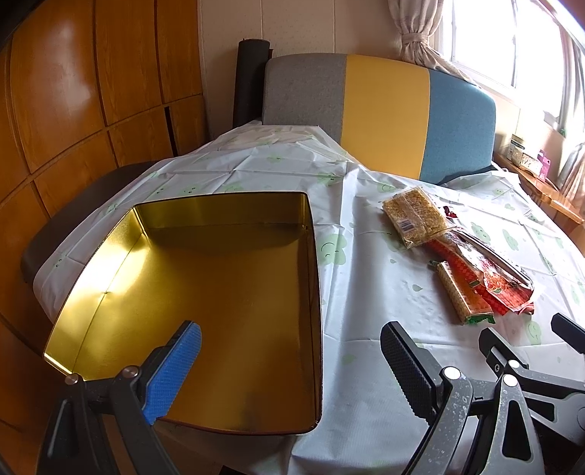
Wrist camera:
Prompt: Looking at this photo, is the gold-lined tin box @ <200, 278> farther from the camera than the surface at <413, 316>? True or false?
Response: true

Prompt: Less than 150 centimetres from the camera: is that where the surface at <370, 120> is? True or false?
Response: true

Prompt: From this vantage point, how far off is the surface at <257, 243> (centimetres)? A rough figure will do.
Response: around 31 centimetres

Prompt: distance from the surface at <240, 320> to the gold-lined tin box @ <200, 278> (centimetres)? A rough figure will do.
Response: around 8 centimetres

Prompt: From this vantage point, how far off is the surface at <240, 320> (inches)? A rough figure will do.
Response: around 9 inches

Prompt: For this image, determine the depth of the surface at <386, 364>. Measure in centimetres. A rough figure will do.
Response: around 18 centimetres

